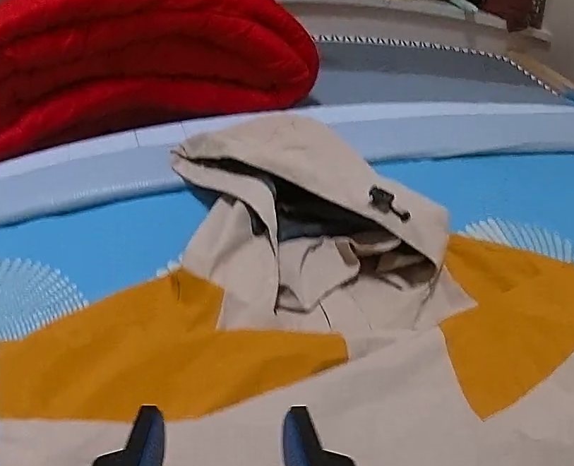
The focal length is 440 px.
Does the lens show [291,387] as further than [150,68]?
No

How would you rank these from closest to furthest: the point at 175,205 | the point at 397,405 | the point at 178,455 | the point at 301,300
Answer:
1. the point at 178,455
2. the point at 397,405
3. the point at 301,300
4. the point at 175,205

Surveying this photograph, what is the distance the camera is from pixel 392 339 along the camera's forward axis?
0.331 m

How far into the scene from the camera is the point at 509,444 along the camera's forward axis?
26.6cm

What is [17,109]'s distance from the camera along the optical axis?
531 mm

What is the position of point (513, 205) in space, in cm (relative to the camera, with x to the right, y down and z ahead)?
(30.7, -4.7, 53.5)

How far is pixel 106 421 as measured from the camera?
0.247m

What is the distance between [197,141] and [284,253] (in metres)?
0.207

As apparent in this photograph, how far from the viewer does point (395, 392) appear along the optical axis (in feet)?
0.960

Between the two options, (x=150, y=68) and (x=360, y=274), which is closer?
(x=360, y=274)

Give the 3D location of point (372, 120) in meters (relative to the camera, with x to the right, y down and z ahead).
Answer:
(0.136, -0.179, 0.664)

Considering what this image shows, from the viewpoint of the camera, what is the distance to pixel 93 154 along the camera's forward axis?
53.5 cm

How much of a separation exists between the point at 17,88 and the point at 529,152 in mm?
817

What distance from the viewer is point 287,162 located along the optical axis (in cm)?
43.5

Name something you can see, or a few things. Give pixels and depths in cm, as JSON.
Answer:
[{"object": "pale blue foam strip", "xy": [439, 131], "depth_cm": 66.1}, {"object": "folded red blanket", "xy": [128, 54], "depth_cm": 53.9}]

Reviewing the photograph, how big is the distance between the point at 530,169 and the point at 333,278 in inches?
18.16

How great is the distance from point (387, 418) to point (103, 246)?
0.331m

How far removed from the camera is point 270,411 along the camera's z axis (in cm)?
27.0
